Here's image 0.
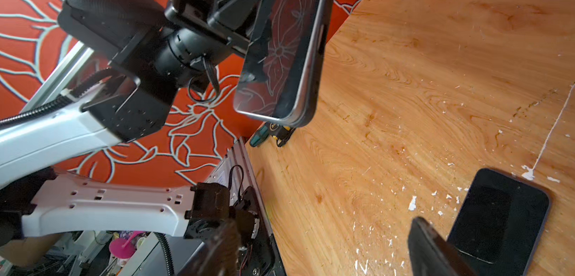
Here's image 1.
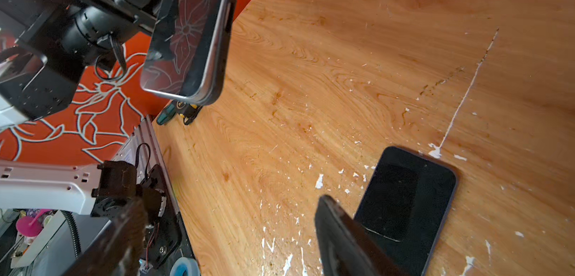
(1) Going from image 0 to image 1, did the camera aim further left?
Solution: No
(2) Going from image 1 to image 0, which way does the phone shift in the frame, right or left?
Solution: Right
